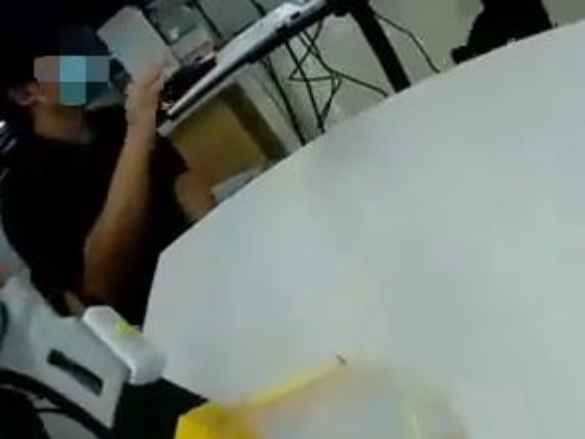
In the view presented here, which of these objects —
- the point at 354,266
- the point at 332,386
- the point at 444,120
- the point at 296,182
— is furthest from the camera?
the point at 296,182

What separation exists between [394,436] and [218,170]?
6.324ft

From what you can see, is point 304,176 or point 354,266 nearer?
point 354,266

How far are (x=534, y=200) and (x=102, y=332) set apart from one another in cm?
25.9

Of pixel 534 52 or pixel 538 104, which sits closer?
pixel 538 104

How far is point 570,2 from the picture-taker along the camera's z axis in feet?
7.404

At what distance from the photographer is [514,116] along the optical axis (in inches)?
13.28

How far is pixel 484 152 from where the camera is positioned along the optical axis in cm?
32.0

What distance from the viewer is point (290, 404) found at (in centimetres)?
24.5

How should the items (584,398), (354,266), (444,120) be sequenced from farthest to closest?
1. (444,120)
2. (354,266)
3. (584,398)

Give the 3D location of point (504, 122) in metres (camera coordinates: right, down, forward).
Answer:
(0.180, -0.096, 0.337)

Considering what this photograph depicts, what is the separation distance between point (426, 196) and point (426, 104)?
0.178 meters

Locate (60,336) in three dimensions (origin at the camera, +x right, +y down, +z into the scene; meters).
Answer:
(-0.077, 0.031, 0.118)

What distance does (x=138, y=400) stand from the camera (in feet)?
0.353

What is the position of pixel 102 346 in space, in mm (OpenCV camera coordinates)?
(-59, 34, 115)

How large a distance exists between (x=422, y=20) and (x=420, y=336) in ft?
12.129

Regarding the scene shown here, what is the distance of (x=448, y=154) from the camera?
345mm

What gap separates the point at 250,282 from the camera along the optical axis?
37.4cm

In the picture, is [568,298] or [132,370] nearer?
[132,370]

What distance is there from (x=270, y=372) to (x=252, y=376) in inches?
0.66

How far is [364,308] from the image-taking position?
10.49 inches

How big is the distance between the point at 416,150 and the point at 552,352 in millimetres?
247

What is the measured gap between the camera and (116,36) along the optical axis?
467.4 cm
